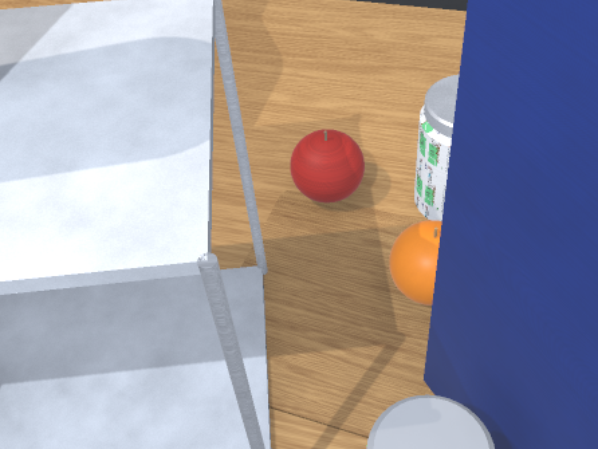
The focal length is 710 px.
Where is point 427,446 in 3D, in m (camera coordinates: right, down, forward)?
(0.073, 0.127, 0.400)

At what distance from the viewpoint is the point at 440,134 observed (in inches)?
22.71

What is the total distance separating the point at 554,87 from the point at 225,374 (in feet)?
1.194

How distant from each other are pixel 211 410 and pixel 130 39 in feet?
0.917

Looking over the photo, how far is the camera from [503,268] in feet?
1.208

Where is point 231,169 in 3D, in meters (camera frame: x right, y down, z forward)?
(-0.069, -0.056, 0.727)

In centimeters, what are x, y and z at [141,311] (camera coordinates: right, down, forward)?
(-13.2, 7.3, 60.2)

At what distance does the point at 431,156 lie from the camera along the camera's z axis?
1.954 ft

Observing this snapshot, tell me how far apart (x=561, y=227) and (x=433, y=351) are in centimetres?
21.6

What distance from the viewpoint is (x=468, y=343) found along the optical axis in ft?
1.461

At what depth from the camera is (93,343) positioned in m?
0.584

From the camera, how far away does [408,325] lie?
582 millimetres

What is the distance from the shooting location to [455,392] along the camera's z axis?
0.498m

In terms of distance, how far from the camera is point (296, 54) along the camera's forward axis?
854 millimetres

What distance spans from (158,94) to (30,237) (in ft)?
0.337

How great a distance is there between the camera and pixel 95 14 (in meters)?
0.420
